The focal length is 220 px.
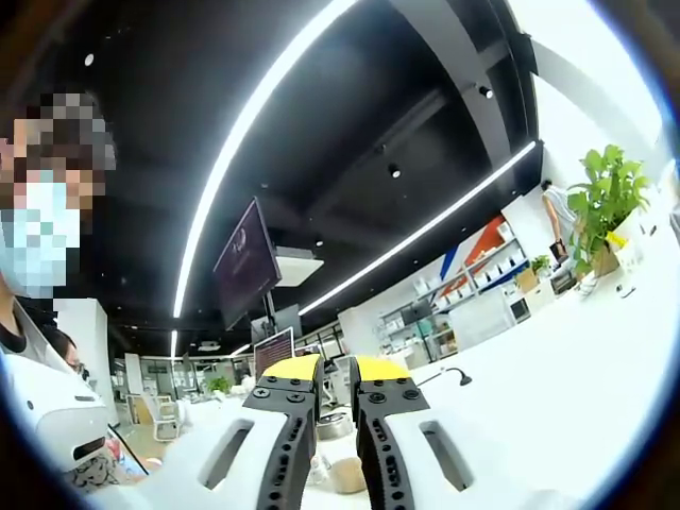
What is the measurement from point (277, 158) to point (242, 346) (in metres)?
5.25

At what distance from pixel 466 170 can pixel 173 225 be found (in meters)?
4.88

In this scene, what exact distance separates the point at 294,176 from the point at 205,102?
150.7 centimetres

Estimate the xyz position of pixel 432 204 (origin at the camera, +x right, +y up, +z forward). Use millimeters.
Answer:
(1780, 1021, 3923)

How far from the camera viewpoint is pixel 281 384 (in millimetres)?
79

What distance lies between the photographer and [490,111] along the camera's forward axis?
2054mm

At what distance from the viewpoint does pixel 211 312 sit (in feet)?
16.32

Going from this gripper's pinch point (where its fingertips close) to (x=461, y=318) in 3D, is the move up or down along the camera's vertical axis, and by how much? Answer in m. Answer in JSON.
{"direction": "down", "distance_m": 0.347}

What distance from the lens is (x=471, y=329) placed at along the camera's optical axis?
122.5cm

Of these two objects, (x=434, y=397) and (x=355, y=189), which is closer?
(x=434, y=397)

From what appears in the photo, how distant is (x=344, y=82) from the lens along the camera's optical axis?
1.80 metres

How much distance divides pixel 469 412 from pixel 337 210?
3331mm

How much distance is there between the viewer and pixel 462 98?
191.1cm

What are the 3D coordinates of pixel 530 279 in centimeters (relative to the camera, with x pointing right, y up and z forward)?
(239.4, -27.4, 203.7)

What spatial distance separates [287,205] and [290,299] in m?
3.05

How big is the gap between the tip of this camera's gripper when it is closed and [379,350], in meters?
6.16

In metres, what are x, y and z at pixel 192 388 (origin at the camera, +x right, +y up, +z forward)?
(-4.094, -3.642, 4.479)

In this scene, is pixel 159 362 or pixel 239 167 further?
pixel 159 362

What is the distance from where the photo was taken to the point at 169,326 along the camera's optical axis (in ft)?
14.73

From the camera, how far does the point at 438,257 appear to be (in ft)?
18.33

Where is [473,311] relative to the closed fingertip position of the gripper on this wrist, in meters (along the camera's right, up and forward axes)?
(0.869, -0.298, 1.128)

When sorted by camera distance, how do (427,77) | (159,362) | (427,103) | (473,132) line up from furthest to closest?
(159,362) > (473,132) > (427,103) > (427,77)

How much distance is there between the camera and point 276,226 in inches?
133.61

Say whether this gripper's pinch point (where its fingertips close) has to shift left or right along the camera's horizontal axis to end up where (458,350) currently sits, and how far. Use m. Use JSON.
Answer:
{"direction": "right", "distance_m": 0.775}

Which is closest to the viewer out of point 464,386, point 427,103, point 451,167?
point 464,386

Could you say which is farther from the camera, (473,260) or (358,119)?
(473,260)

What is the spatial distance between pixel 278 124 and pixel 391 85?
4.391ft
